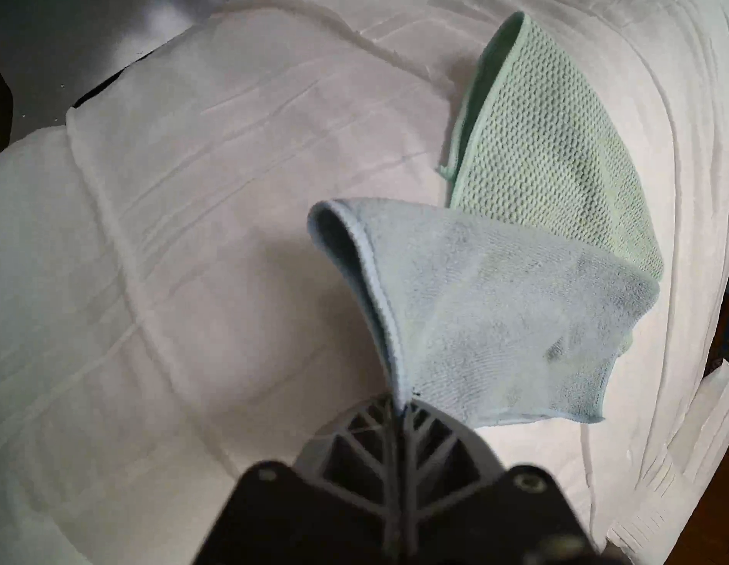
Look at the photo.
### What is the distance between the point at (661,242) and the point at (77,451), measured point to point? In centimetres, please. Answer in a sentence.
The point at (661,242) and the point at (77,451) are 49.5 cm apart.

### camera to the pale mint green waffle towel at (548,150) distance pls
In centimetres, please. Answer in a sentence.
Relative to the camera, the pale mint green waffle towel at (548,150) sits at a depth of 22.2 cm.

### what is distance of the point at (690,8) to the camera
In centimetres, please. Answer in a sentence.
The point at (690,8) is at a depth of 32.0 cm.

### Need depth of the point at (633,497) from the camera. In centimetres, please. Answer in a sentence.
The camera sees the point at (633,497) at a depth of 87.1 cm.

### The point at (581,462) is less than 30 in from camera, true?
yes

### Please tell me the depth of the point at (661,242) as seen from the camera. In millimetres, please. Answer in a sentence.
Measured from the camera, the point at (661,242) is 348 mm away.

